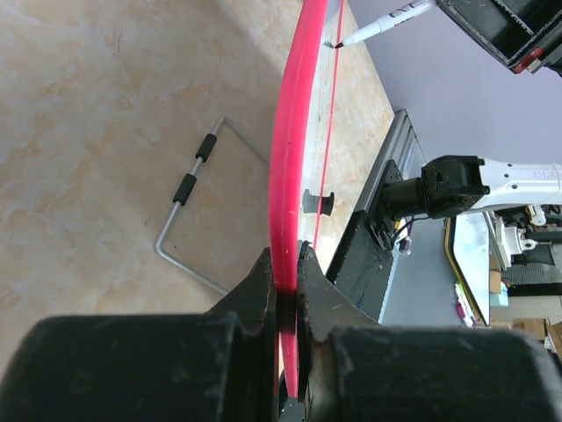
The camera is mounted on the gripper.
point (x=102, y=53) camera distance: 9.7 in
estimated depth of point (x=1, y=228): 7.2 in
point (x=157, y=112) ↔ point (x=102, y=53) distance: 2.2 in
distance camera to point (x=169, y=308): 10.0 in
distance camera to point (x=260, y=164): 14.3 in
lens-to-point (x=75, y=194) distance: 8.5 in
